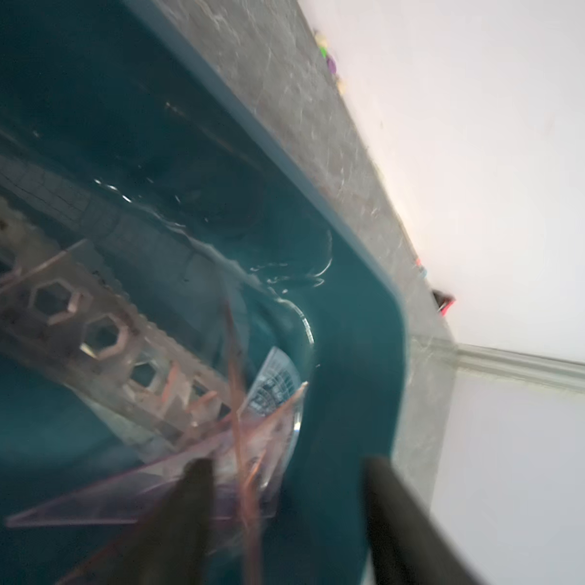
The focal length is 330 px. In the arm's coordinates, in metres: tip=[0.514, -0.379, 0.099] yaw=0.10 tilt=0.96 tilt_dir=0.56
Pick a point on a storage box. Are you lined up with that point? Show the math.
Storage box: at (359, 365)
Going straight down, the gripper lands at: (163, 412)
Gap right in the image ≈ 0.109 m
Gap up in the image ≈ -0.003 m
Image right, in the arm's axes = (cos(yaw), sin(yaw)) = (cos(0.10), sin(0.10)) = (0.995, 0.100)
Image up, in the arm's axes = (-sin(yaw), cos(yaw)) = (-0.100, 0.995)
Move = gap right × image right + gap up × image up = 0.109 × (0.995, 0.100) + (-0.003) × (-0.100, 0.995) = (0.109, 0.008) m
Target = tip + move = (0.514, -0.379) + (0.109, 0.008) = (0.623, -0.371) m
Length of the move = √(0.109² + 0.008²) = 0.109 m
Lined up (within 0.02 m)? 0.109 ≥ 0.02, so no
